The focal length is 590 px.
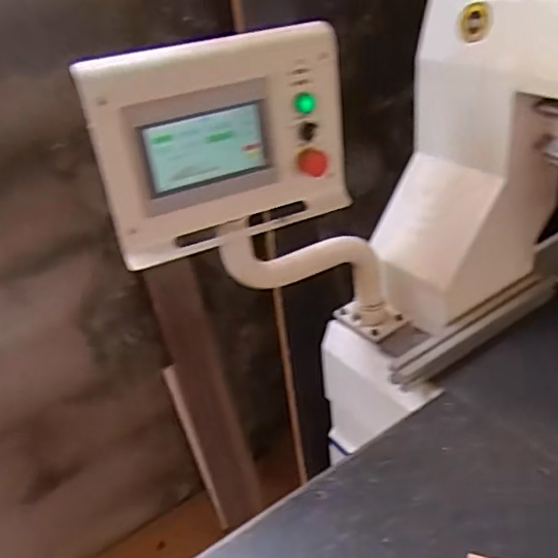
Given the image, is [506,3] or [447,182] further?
[447,182]

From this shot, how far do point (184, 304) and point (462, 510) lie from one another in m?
0.814

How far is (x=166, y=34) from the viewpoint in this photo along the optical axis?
1.211 meters

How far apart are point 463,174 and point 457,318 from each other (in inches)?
9.87

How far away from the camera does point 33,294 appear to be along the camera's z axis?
1.263m

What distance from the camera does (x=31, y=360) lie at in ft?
4.365

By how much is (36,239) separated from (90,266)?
0.450ft

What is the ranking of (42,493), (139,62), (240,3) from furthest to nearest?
(42,493) → (240,3) → (139,62)

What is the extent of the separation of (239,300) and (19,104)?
0.698 metres

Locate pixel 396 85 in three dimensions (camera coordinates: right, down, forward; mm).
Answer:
(313, -513, 1574)

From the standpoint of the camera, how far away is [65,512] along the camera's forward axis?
1.517 metres

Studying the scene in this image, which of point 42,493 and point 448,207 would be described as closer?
point 448,207

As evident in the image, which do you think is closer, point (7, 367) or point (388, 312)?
point (388, 312)

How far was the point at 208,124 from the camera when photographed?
31.12 inches

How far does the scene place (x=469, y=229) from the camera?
1.014 metres

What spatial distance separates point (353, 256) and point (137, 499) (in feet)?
3.261

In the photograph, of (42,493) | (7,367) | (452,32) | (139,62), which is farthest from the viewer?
(42,493)

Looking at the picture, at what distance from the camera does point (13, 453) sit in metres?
1.395

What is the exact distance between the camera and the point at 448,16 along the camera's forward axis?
0.971 meters

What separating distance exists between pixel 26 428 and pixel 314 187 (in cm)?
95.8

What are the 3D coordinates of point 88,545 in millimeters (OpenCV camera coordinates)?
(-508, 708, 1575)

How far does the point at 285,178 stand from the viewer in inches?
34.09

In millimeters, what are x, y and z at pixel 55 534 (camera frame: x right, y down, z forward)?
(-576, 658, 1523)
